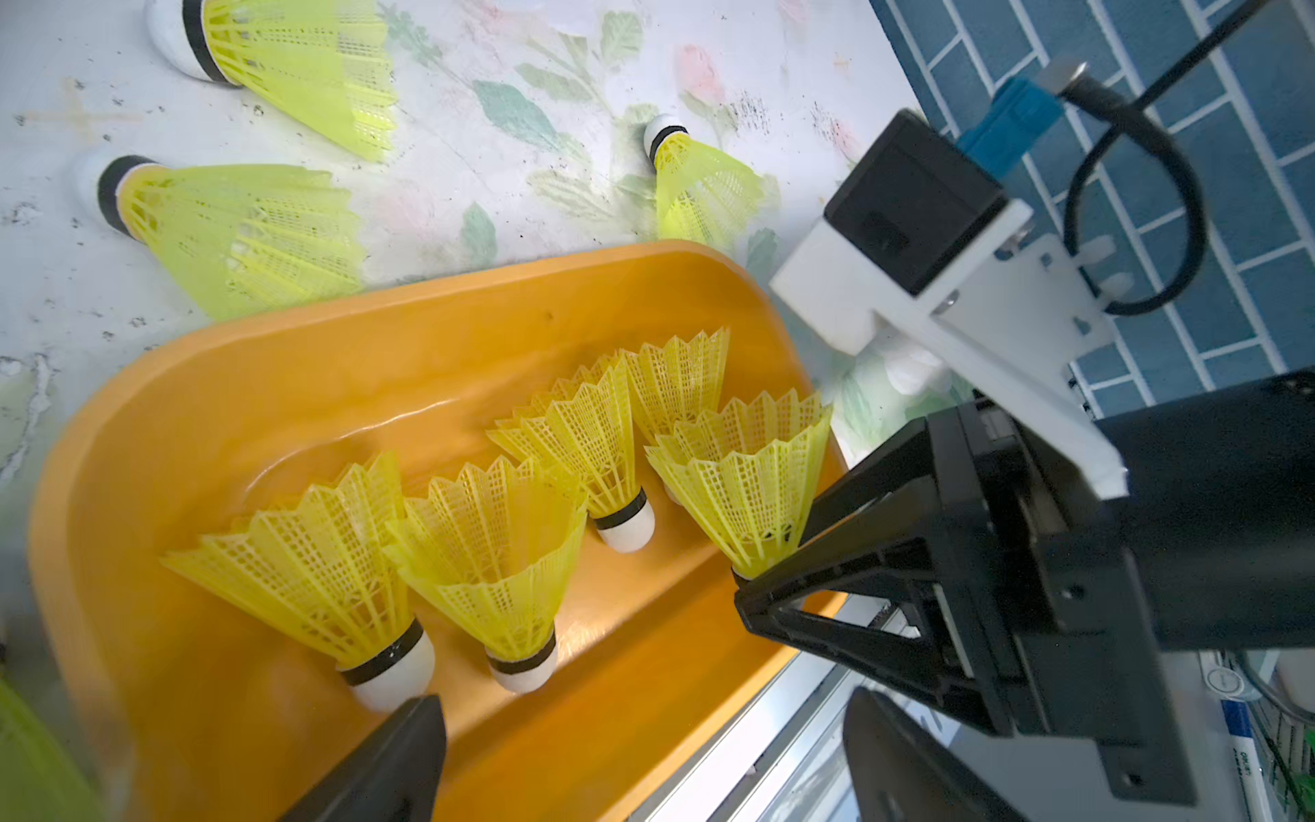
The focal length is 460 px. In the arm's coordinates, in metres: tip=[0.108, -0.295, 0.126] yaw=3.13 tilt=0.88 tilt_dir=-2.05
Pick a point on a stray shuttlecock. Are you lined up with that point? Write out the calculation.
Stray shuttlecock: pixel (248, 232)
Going straight down, the gripper lands at: (536, 649)
Offset right in the picture: about -0.103 m
Offset up in the picture: about 0.126 m
Picture right, in the arm's axes = (cos(yaw), sin(yaw)) = (cos(3.13), sin(3.13)) = (-1.000, 0.012)
Picture up, in the arm's axes = (-sin(yaw), cos(yaw)) = (-0.012, -1.000)
Move = offset right * picture right + offset up * picture up = -0.103 * (-1.000, 0.012) + 0.126 * (-0.012, -1.000) = (0.101, -0.127) m
Target = tip + move = (0.108, -0.295) + (0.101, -0.127) = (0.209, -0.422) m
Distance to move = sqrt(0.101^2 + (-0.127)^2) = 0.162 m
Lined up (within 0.02 m)? 0.162 >= 0.02, so no
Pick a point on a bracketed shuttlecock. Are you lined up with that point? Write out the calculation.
Bracketed shuttlecock: pixel (742, 460)
Going straight down, the gripper lands at: (536, 649)
Offset right in the picture: about 0.046 m
Offset up in the picture: about 0.057 m
Picture right, in the arm's axes = (cos(yaw), sin(yaw)) = (cos(3.13), sin(3.13)) = (-1.000, 0.012)
Picture up, in the arm's axes = (-sin(yaw), cos(yaw)) = (-0.012, -1.000)
Move = offset right * picture right + offset up * picture up = 0.046 * (-1.000, 0.012) + 0.057 * (-0.012, -1.000) = (-0.047, -0.056) m
Target = tip + move = (0.108, -0.295) + (-0.047, -0.056) = (0.061, -0.351) m
Distance to move = sqrt((-0.047)^2 + (-0.056)^2) = 0.073 m
Lined up (within 0.02 m)? 0.073 >= 0.02, so no
